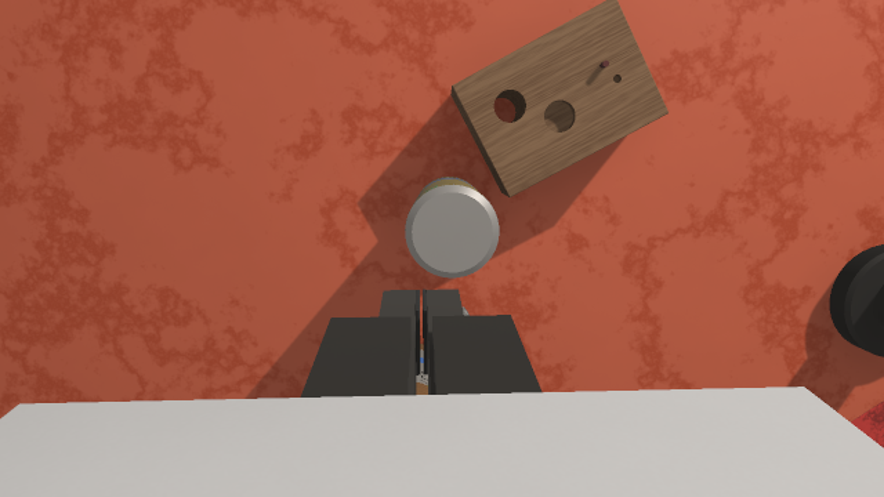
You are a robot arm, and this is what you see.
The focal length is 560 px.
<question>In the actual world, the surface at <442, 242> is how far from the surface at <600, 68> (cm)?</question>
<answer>roughly 17 cm</answer>
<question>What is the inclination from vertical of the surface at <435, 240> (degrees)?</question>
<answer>roughly 90°</answer>
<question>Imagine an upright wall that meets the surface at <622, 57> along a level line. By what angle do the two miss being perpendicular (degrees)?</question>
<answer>roughly 0°</answer>
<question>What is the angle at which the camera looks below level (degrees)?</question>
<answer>roughly 81°</answer>
